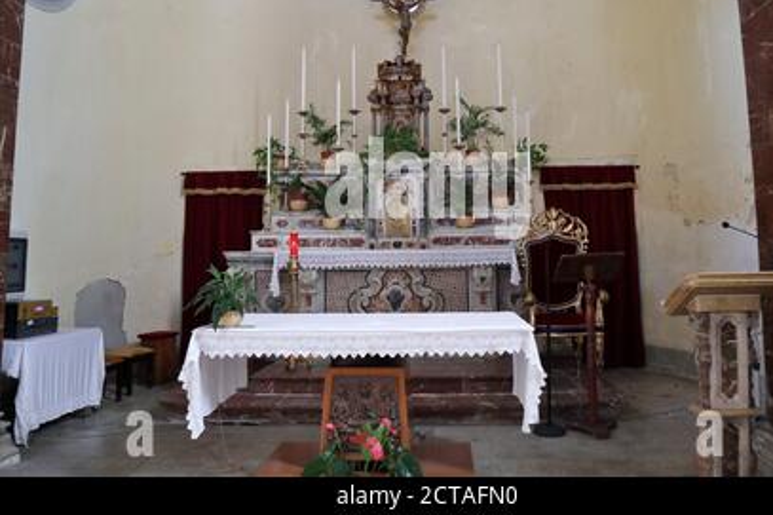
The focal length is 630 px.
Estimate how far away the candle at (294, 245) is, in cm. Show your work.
Edges: (293, 231), (293, 259)
True span ~ 24.5 cm
Span in pixels = 259 - 231 = 28 px
Depth = focal length * true span / span in pixels = 630 * 24.5 / 28 = 551.2 cm
